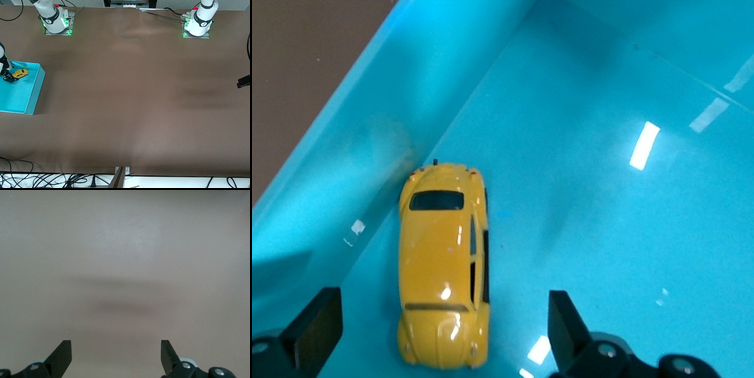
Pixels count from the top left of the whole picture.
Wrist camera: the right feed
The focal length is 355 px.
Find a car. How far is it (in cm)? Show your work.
Position in the image: (443, 268)
Edge pixels: (443, 369), (445, 163)
Size in pixels = √((445 - 443)² + (369 - 163)²) = 206 px
True size ≈ 9.9 cm
Distance from the camera = focal length · true size / size in pixels = 355 · 9.9 / 206 = 17.1 cm
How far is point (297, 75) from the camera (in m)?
0.218
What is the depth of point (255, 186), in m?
0.215
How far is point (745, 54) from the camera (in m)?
0.168
